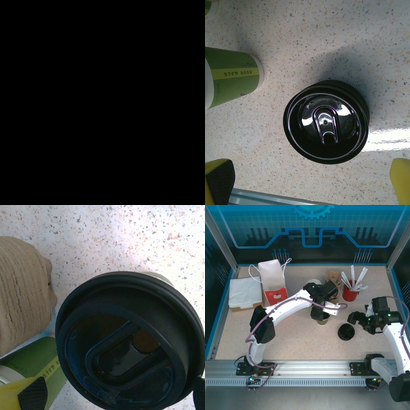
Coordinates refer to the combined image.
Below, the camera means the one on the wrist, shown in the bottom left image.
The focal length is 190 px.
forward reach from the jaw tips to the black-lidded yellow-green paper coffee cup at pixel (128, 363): 0.012 metres.
